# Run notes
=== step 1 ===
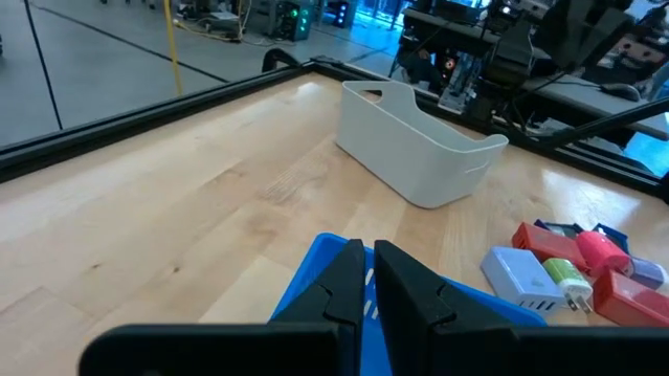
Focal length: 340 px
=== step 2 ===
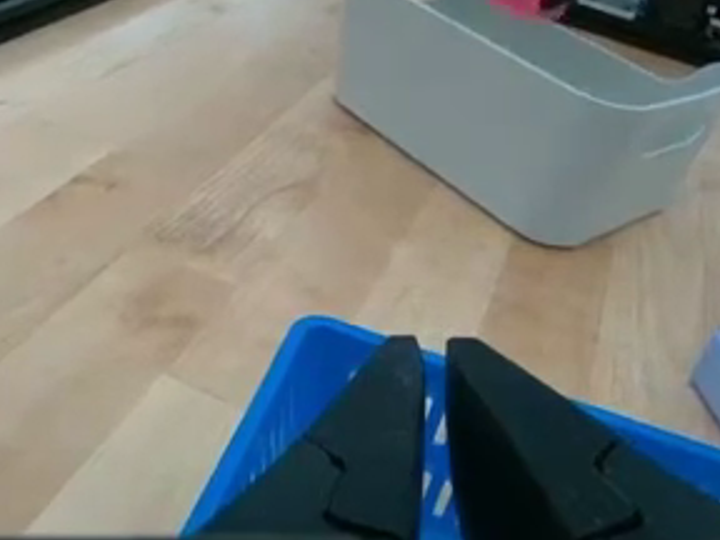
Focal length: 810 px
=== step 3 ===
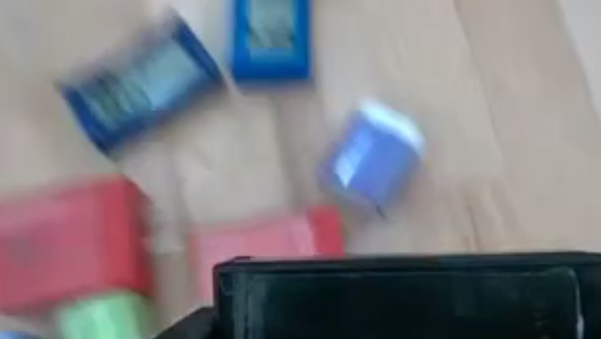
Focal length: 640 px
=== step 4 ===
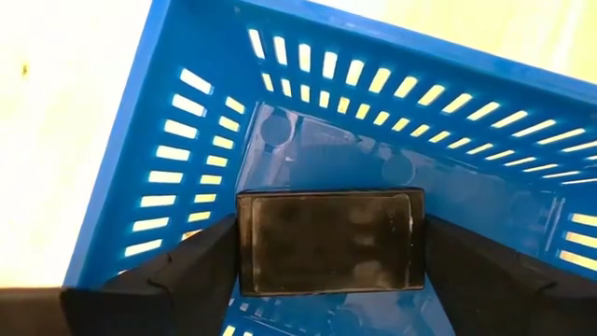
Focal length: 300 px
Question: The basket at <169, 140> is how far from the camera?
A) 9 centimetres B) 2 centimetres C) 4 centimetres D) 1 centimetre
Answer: A

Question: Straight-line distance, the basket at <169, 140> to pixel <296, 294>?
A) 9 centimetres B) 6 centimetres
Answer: B

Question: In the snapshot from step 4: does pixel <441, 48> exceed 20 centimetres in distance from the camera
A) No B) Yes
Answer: A

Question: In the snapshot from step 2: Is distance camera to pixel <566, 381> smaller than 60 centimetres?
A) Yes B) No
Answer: A

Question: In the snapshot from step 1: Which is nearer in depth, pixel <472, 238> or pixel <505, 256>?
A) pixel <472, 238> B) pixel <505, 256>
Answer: B

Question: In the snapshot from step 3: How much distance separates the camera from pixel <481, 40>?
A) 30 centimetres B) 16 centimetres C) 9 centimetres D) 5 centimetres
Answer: A

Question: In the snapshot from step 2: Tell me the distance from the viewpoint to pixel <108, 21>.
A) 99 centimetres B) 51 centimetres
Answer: B

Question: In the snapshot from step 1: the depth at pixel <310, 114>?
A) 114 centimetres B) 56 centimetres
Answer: B

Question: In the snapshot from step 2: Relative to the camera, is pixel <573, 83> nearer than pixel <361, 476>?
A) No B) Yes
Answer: A

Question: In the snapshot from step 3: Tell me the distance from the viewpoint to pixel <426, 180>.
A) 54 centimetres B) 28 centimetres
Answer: B

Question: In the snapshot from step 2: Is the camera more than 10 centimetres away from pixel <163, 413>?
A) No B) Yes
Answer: B

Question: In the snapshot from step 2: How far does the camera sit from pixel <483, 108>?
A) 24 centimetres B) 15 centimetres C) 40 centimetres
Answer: C

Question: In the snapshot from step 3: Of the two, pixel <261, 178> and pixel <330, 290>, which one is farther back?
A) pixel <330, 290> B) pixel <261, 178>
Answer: B

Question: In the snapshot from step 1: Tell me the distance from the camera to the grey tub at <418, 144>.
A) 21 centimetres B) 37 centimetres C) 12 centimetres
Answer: B

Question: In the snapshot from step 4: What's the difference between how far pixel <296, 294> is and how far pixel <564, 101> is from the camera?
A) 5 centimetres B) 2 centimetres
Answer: B

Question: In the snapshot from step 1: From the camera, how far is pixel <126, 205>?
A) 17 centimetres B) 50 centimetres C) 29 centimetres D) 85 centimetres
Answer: C

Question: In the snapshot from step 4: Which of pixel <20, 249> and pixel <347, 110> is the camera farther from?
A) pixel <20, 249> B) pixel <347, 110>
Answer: A

